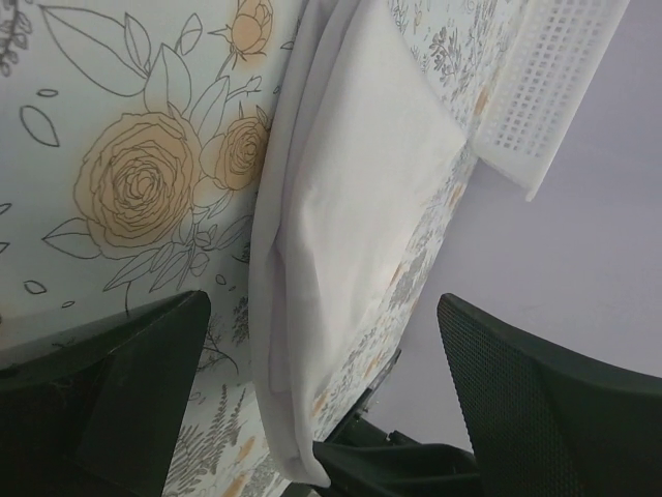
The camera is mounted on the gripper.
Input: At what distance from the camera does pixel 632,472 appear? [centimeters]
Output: 5.9 cm
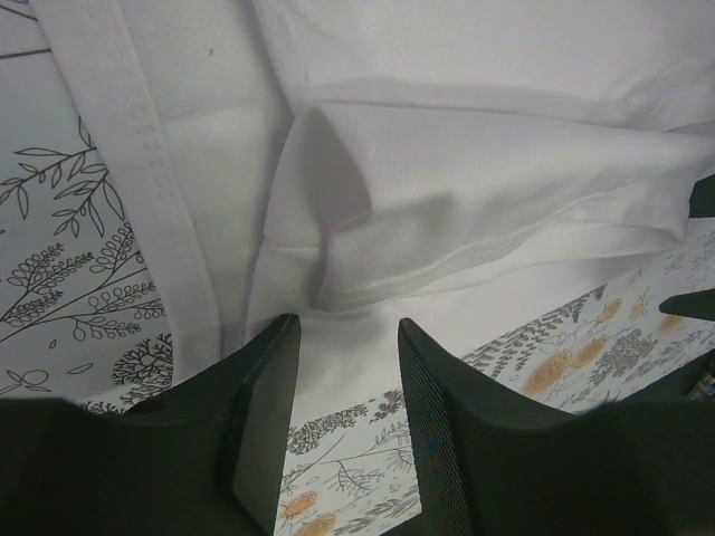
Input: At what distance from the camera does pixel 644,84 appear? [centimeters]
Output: 16.5 cm
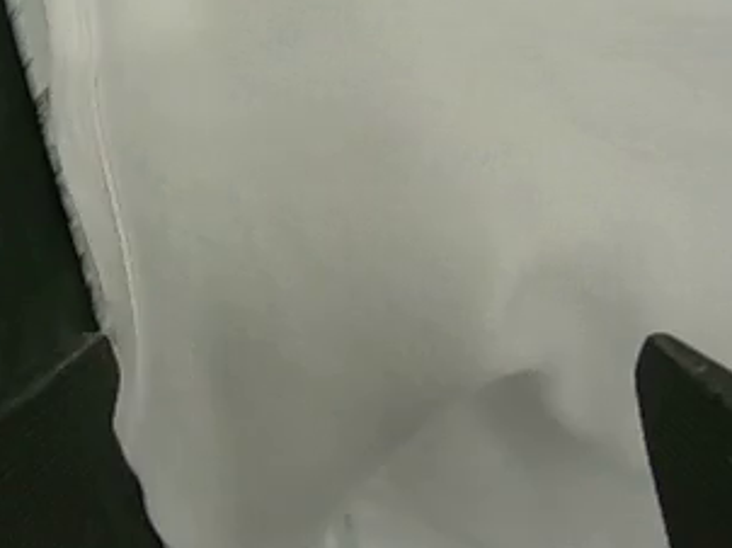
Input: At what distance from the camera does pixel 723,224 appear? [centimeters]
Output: 32.4 cm
